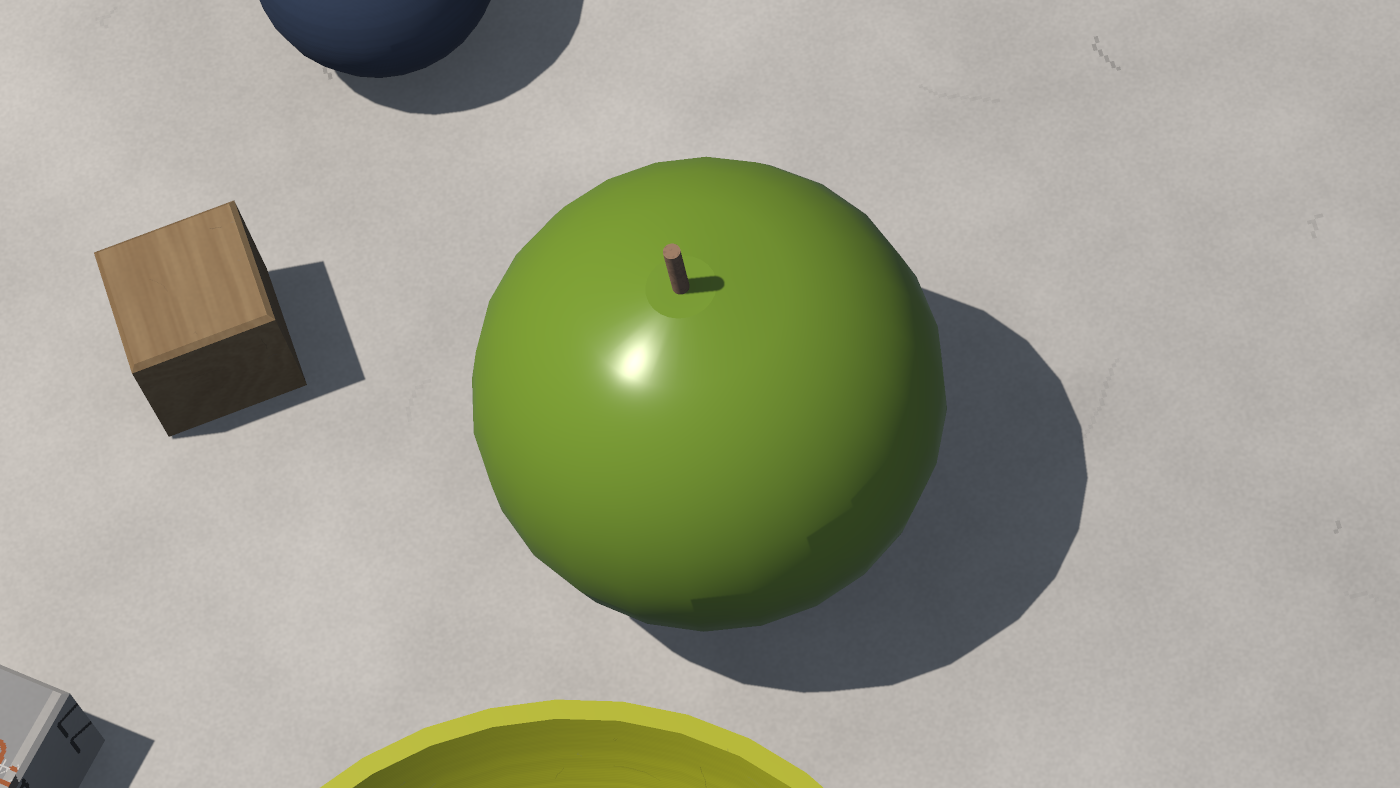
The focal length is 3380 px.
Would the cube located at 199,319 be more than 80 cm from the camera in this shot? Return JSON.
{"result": false}
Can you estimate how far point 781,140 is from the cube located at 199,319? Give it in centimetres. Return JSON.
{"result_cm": 10.3}
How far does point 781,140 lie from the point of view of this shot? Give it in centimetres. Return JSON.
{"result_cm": 56.8}
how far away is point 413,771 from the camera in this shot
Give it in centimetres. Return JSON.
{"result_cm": 48.9}
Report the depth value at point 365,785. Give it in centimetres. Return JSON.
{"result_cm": 48.7}
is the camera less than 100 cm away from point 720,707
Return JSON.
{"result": true}
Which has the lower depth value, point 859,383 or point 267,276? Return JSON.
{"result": "point 859,383"}
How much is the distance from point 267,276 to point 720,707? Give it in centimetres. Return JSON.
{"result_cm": 10.8}
